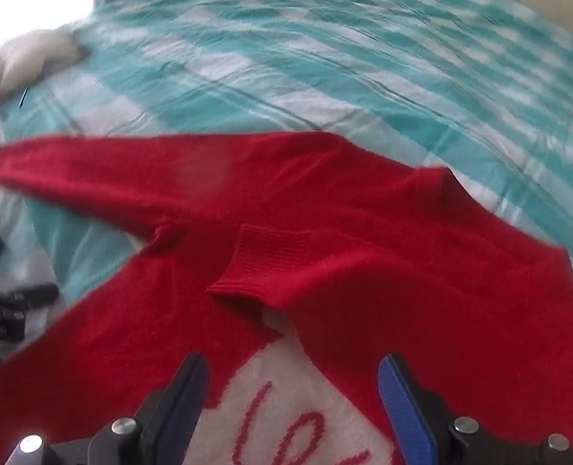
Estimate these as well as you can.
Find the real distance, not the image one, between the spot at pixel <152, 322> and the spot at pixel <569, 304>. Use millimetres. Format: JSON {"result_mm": 311}
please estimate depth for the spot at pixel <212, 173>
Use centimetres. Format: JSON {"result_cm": 28.3}
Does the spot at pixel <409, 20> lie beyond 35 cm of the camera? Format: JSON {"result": true}
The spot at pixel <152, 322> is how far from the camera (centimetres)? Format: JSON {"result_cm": 19.6}
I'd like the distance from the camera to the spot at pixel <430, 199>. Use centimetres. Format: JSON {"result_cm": 26.6}
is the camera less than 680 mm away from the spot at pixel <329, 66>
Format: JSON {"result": true}
